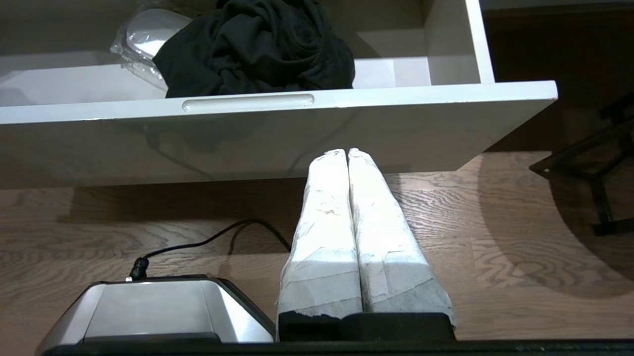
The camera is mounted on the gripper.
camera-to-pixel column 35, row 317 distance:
79.7 centimeters
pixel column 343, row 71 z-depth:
39.8 centimeters
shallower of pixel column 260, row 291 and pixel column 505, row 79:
pixel column 260, row 291
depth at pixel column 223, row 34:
38.8 centimeters
